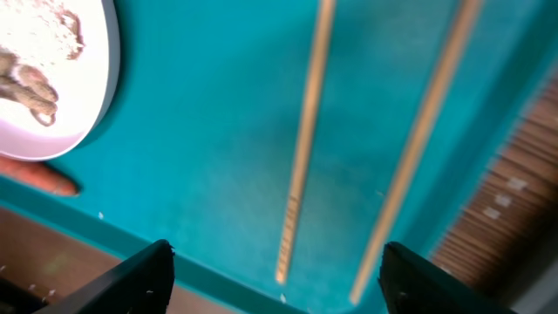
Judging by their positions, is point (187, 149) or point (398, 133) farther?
point (187, 149)

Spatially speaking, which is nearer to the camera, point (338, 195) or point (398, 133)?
point (398, 133)

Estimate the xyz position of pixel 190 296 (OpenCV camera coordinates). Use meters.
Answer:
(-0.077, 0.126, 0.251)

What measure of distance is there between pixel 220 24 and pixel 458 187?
0.16m

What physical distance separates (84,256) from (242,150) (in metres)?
0.21

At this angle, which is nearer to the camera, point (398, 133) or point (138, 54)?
point (398, 133)

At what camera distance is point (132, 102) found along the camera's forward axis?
7.83 inches

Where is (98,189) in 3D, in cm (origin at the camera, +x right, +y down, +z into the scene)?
(-14.8, 2.8, 23.3)

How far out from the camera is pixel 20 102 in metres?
0.21

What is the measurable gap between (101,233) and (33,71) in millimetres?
135

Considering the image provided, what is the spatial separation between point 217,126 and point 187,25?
0.211 ft

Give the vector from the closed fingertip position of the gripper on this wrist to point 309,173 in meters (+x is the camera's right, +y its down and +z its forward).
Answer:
(0.021, -0.024, 0.088)

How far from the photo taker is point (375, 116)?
0.16 m

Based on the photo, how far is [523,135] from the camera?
0.15m

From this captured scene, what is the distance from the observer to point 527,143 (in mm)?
150

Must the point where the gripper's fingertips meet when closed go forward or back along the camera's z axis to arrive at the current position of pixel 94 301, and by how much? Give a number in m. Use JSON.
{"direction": "back", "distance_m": 0.037}

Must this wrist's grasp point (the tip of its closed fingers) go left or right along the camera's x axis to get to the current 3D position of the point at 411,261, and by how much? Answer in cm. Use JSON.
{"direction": "right", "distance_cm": 3.8}

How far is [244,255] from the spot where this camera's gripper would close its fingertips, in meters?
0.13

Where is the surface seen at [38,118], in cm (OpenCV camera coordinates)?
(-18.2, -2.9, 21.4)

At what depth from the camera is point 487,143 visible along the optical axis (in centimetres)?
14.3

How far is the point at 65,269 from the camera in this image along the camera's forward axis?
11.16 inches

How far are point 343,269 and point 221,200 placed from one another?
101 millimetres

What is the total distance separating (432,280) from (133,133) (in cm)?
20.4

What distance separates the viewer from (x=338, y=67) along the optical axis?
0.520 ft

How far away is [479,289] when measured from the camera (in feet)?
0.60
